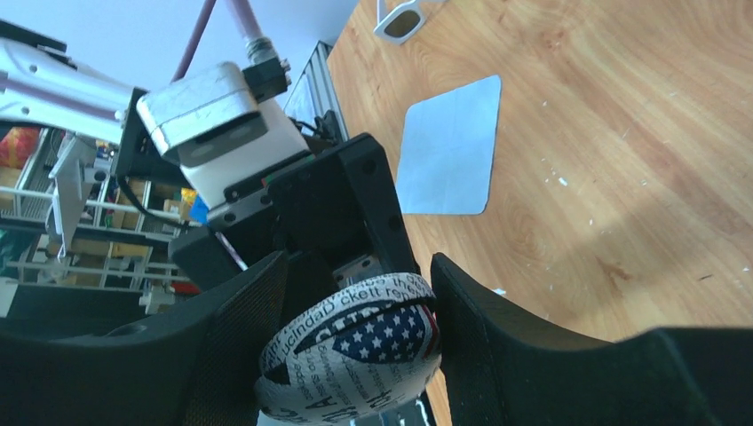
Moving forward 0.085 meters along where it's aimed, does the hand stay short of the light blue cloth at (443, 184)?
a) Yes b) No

a)

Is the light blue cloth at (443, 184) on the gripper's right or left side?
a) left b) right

b)

